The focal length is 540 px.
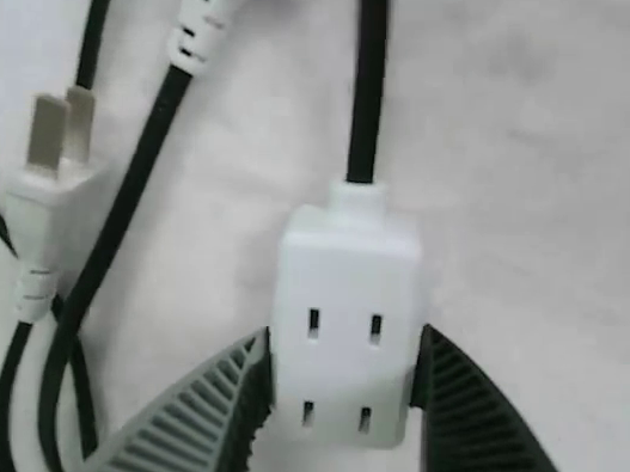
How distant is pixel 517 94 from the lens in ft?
0.369

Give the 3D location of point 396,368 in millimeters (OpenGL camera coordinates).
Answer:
(16, -27, -108)

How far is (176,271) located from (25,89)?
2.11 inches

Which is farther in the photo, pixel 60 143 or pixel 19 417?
pixel 19 417

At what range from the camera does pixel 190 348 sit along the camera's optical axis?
0.450ft

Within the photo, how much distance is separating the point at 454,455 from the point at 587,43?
8.2cm

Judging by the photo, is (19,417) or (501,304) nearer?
(501,304)

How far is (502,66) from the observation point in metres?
0.111

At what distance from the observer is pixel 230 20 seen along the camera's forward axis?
113 mm

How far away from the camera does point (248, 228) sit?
0.126 meters

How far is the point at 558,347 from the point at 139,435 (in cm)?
9.3

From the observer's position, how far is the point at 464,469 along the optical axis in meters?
0.087

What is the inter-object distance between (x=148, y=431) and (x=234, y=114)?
6.7 cm

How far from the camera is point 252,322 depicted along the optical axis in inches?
5.24

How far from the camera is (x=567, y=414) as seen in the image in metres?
0.130

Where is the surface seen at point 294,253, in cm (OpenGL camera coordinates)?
(-0.4, -0.3, -10.4)

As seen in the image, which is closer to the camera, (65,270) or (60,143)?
(60,143)
